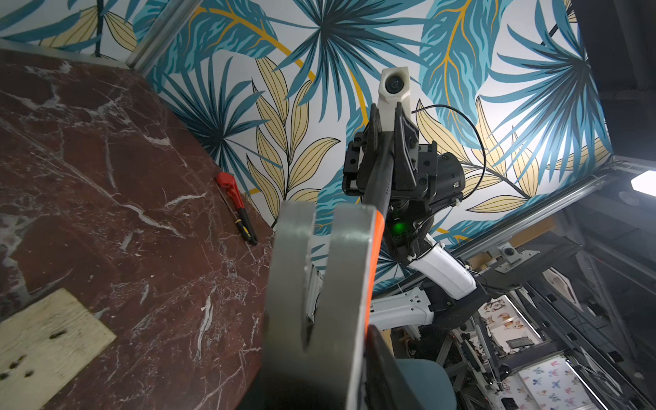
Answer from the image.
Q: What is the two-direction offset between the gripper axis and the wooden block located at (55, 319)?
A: It's 0.285m left and 0.122m down in the gripper's frame.
